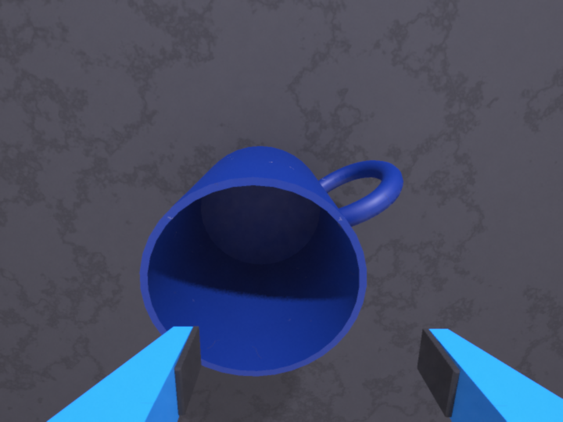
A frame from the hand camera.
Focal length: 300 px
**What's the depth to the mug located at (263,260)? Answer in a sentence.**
It's about 9.2 inches away.

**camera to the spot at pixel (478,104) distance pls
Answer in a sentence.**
I'd say 8.2 inches.

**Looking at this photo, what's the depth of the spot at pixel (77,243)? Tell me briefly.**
Around 8.9 inches.

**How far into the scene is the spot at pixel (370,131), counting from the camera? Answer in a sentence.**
It's about 8.3 inches away.

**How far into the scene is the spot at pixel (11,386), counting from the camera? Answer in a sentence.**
The depth is 10.4 inches.

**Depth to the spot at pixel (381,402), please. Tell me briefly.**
Roughly 11.4 inches from the viewpoint.

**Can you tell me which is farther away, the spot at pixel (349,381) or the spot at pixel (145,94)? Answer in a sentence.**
My answer is the spot at pixel (349,381).

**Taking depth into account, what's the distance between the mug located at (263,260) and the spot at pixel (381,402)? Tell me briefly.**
7.4 inches or so.

